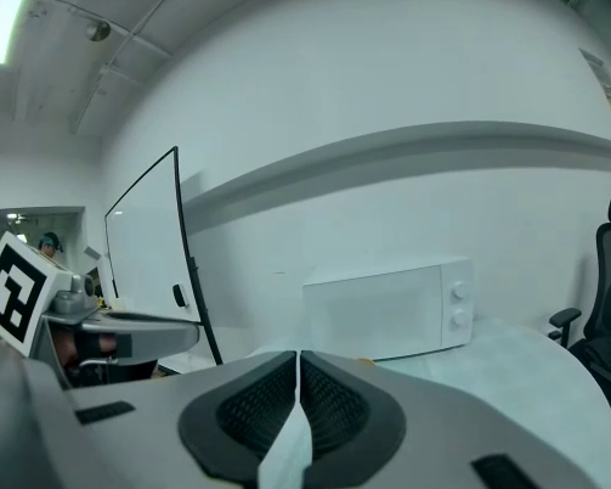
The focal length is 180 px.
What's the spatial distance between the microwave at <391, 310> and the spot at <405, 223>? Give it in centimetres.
47.3 centimetres.

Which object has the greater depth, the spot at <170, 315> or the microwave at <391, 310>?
The spot at <170, 315>.

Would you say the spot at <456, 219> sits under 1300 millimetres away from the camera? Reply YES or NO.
YES.

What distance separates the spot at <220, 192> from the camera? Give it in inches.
37.6 inches.

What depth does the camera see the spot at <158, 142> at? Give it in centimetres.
105.5 centimetres.

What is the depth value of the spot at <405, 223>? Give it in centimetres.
74.7 centimetres.

